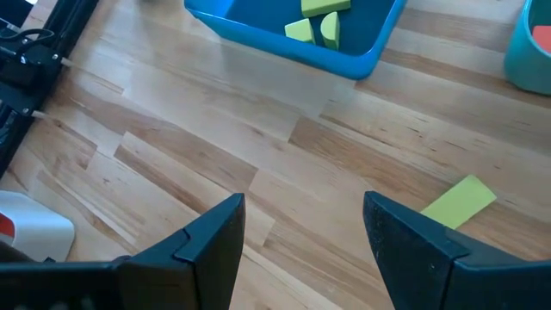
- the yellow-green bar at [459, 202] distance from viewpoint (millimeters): 259
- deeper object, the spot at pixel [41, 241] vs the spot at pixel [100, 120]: spot at pixel [100, 120]
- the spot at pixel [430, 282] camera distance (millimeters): 67
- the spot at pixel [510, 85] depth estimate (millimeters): 281
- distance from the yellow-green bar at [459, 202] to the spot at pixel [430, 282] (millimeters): 232
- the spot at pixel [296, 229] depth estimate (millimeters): 318
